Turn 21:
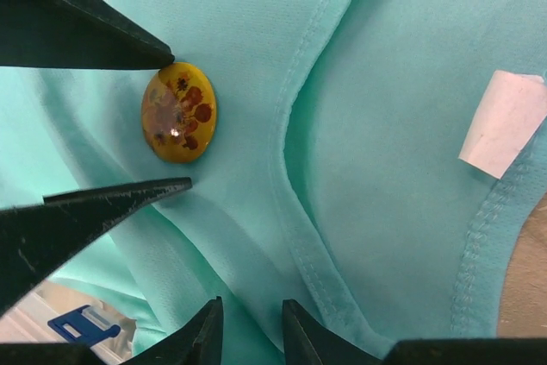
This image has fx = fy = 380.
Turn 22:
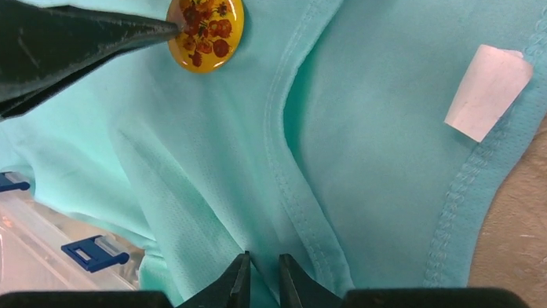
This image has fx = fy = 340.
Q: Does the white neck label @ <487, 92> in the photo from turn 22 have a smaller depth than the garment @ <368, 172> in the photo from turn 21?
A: yes
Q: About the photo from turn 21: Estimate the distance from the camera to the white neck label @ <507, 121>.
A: 10.6 centimeters
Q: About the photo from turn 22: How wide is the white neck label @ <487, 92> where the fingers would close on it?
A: 1.6 centimeters
